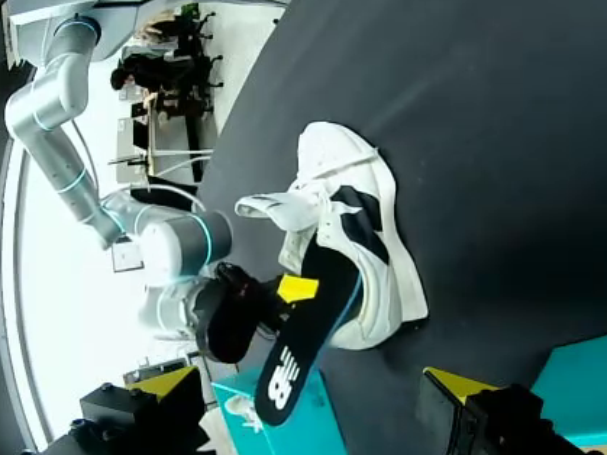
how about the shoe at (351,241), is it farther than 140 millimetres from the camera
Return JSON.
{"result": true}
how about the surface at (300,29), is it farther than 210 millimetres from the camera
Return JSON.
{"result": true}
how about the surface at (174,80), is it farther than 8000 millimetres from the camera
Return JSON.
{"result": false}
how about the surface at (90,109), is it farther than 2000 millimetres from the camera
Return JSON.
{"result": true}
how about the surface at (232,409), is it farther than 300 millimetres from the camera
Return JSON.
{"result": true}
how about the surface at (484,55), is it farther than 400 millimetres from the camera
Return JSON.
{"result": false}
